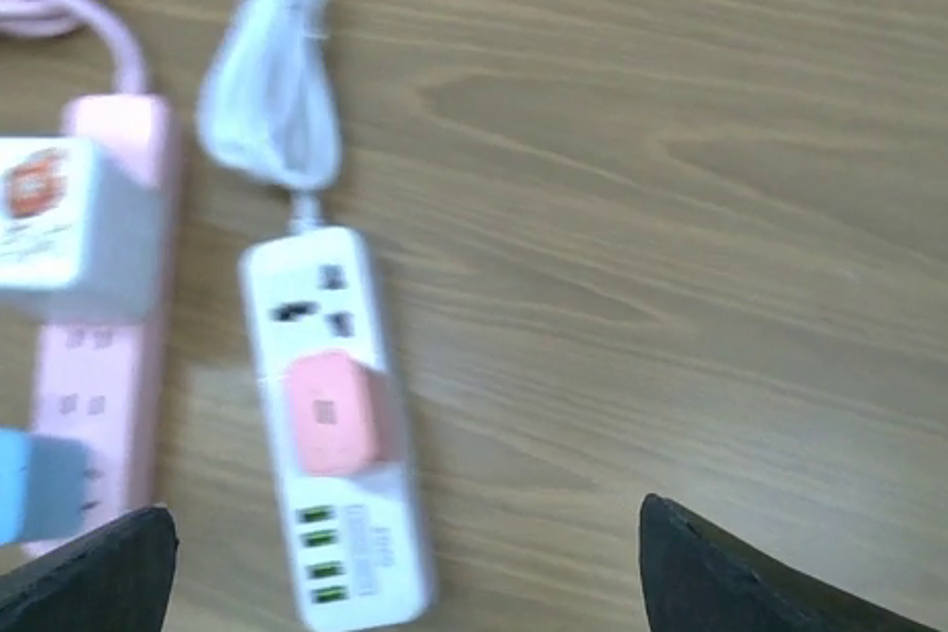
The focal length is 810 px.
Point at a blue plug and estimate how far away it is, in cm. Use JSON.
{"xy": [17, 482], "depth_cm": 28.9}
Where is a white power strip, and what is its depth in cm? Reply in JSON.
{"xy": [353, 529], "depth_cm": 30.8}
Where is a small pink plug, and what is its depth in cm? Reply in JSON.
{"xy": [327, 386], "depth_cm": 27.2}
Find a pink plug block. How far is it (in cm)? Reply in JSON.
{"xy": [98, 372], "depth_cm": 33.4}
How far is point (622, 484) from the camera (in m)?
0.33
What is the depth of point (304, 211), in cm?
34.6
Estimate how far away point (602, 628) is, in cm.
32.1
